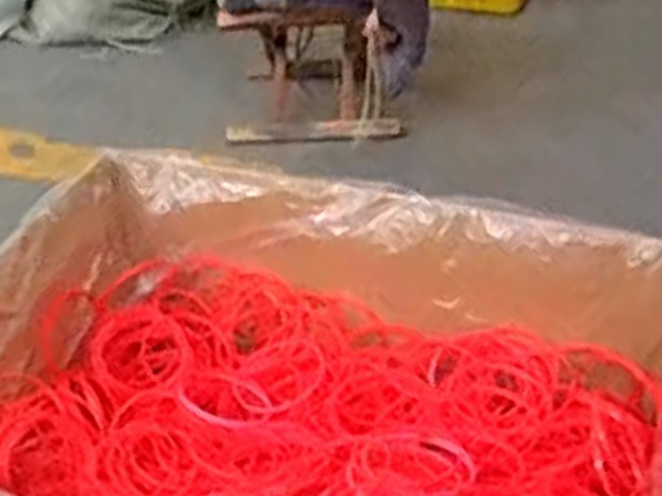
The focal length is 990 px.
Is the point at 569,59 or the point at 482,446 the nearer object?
the point at 482,446

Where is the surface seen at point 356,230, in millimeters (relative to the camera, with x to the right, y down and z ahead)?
(23, -16, 910)

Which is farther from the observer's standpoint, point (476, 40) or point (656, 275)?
point (476, 40)

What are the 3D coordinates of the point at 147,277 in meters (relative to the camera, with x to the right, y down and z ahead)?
(-0.187, 0.030, 1.006)

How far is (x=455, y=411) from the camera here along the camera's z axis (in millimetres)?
837

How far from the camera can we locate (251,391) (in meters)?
0.910

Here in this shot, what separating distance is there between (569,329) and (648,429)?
0.118 m

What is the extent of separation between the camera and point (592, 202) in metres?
1.526

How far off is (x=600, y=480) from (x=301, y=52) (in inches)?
40.56

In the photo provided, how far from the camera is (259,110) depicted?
1.708 meters

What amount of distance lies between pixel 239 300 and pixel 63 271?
179 mm

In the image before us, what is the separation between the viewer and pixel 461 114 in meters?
1.626

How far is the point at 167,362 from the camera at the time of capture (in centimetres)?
93.1

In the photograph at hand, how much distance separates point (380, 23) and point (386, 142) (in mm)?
190

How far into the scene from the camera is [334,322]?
967mm

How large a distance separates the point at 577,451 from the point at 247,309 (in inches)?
14.24

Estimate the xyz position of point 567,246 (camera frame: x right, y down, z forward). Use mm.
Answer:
(202, -1, 861)

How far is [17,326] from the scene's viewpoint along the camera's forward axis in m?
0.863

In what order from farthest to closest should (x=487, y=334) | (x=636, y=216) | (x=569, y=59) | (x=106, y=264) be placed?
1. (x=569, y=59)
2. (x=636, y=216)
3. (x=106, y=264)
4. (x=487, y=334)

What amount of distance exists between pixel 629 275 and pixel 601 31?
1.149 metres

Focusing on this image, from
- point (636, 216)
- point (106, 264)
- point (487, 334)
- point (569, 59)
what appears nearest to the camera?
point (487, 334)

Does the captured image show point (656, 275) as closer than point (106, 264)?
Yes

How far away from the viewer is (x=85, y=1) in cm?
184.7
